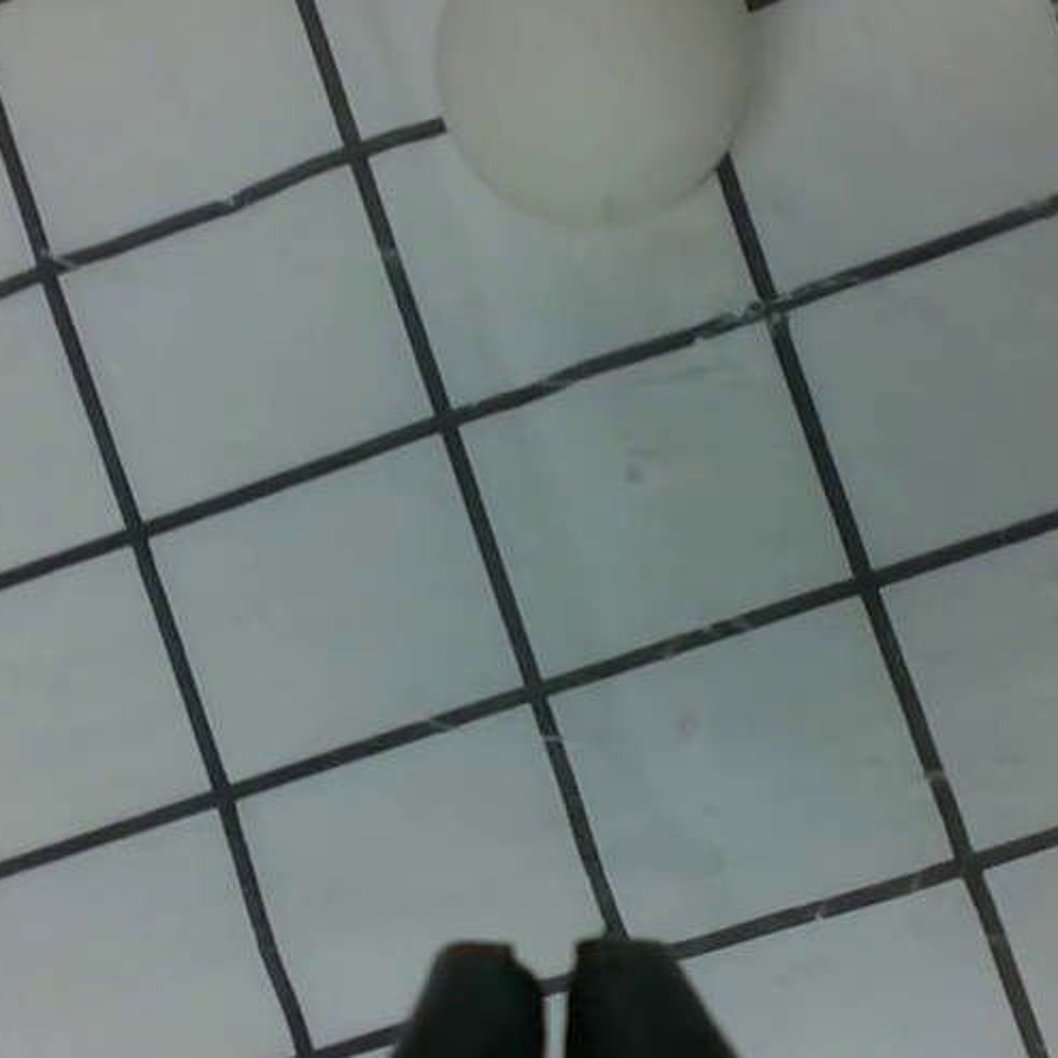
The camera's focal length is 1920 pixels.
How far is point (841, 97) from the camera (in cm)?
25.8
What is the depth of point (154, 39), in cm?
27.2
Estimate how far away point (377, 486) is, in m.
0.267
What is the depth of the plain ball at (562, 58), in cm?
25.1
